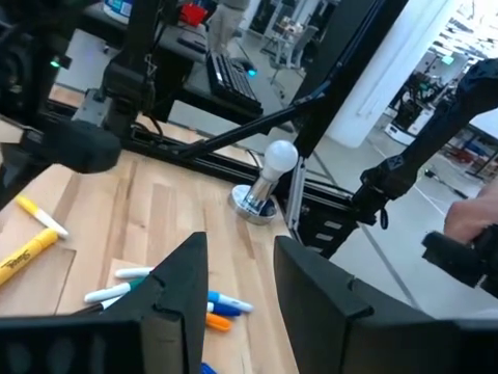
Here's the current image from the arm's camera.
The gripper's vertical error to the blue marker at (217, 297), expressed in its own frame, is 0.221 meters down.
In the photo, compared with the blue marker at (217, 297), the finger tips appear higher.
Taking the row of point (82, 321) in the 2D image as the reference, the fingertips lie above it.
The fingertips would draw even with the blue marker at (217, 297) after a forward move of 0.262 meters.
